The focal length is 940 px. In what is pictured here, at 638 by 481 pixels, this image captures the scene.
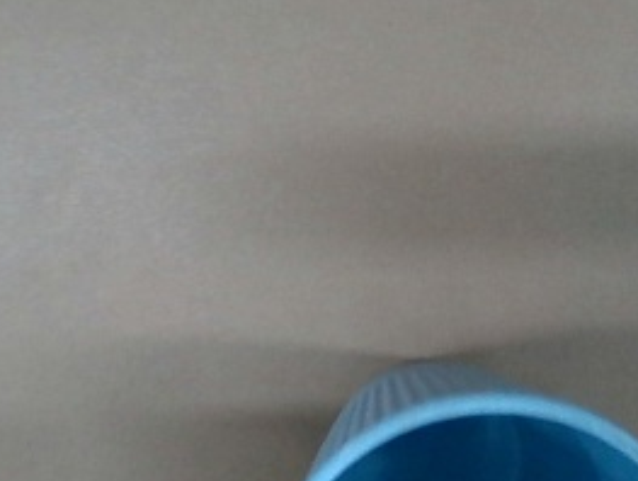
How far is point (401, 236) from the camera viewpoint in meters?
0.27

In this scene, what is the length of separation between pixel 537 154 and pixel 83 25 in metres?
0.13

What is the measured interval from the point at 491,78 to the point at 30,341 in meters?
0.15

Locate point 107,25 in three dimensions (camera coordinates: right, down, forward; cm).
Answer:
(-5.9, -6.0, 26.4)

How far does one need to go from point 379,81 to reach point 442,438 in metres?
0.10

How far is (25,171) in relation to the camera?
0.27 metres

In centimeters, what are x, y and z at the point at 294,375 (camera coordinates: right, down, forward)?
(-0.7, 3.9, 27.0)

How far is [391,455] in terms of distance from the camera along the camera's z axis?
264mm

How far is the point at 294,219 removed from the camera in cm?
26.7

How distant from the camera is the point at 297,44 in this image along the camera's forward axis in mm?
265

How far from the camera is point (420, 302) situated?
26.9 centimetres

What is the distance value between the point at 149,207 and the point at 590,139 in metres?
0.13

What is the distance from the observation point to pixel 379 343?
10.61 inches

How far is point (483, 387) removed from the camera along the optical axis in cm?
19.5

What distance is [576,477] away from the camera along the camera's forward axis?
232mm

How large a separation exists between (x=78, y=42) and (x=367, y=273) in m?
0.10

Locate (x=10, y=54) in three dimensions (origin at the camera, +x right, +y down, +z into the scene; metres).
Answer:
(-0.086, -0.052, 0.264)

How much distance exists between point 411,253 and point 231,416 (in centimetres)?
7.0
